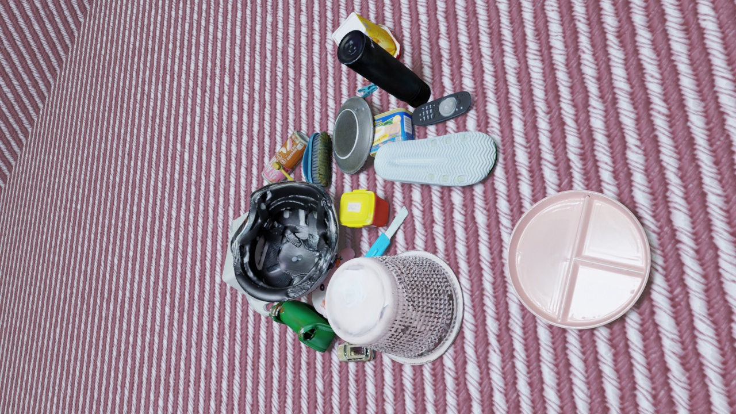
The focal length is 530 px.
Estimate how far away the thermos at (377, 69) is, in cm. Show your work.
Opposite edges: (340, 40), (428, 98)
Actual size across the line of sight ~ 21.4 cm
Size in the image = sqrt((428 - 340)**2 + (98 - 40)**2) = 105 px
Distance = focal length * actual size / size in the image = 530 * 21.4 / 105 = 108.0 cm
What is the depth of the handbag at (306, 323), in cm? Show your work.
Opposite edges: (276, 304), (329, 346)
Actual size across the line of sight ~ 14.8 cm
Size in the image = sqrt((329 - 276)**2 + (346 - 304)**2) = 68 px
Distance = focal length * actual size / size in the image = 530 * 14.8 / 68 = 115.4 cm
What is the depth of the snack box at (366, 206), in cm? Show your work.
Opposite edges: (339, 208), (388, 208)
Actual size across the line of sight ~ 10.7 cm
Size in the image = 388 - 339 = 49 px
Distance = focal length * actual size / size in the image = 530 * 10.7 / 49 = 115.7 cm
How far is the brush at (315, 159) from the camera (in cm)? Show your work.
Opposite edges: (323, 131), (323, 187)
Actual size across the line of sight ~ 13.5 cm
Size in the image = 187 - 131 = 56 px
Distance = focal length * actual size / size in the image = 530 * 13.5 / 56 = 127.8 cm
